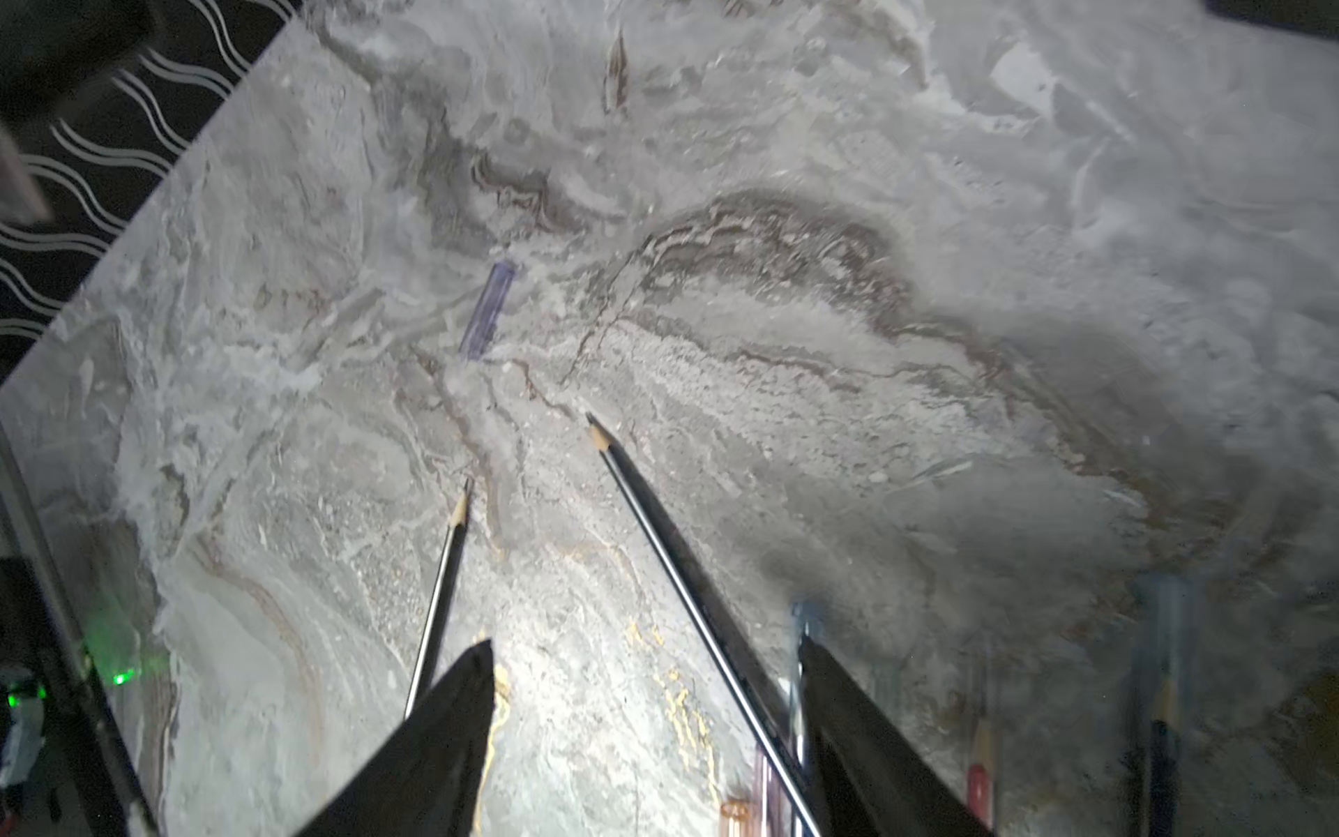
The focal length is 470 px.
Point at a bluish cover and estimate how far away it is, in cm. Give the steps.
Pixel: (492, 307)
Edge pixels: (469, 359), (508, 261)
Size in the image = sqrt((508 - 469)^2 + (359 - 261)^2) = 105 px
Actual size: about 5.0 cm
Distance = focal length * actual size / size in the image = 470 * 5.0 / 105 = 22.4 cm
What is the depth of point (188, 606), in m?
0.245
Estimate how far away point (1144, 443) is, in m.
0.153
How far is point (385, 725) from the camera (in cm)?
20.0
